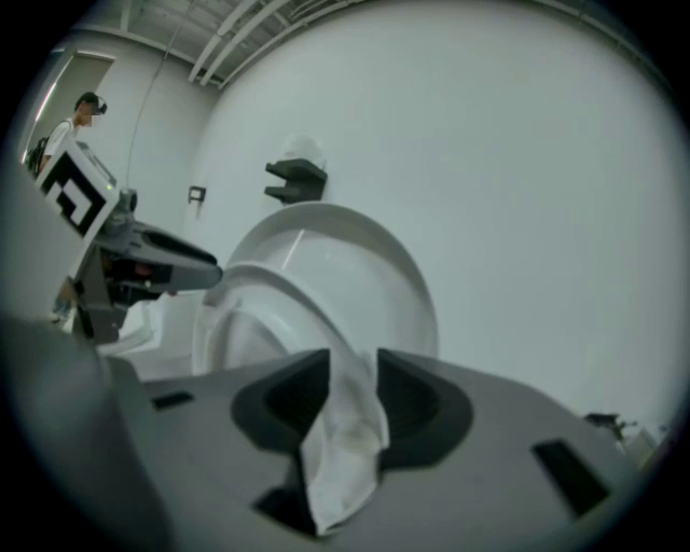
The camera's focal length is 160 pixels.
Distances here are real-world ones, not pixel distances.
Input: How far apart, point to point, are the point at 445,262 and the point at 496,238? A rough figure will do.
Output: Around 12 centimeters, point to point.
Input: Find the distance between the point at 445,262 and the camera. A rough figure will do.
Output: The camera is 30 centimeters from the point at 445,262.
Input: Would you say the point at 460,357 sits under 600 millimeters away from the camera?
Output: Yes.
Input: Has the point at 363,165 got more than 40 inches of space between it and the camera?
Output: No.
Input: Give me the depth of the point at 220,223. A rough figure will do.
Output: Depth: 74 centimeters.
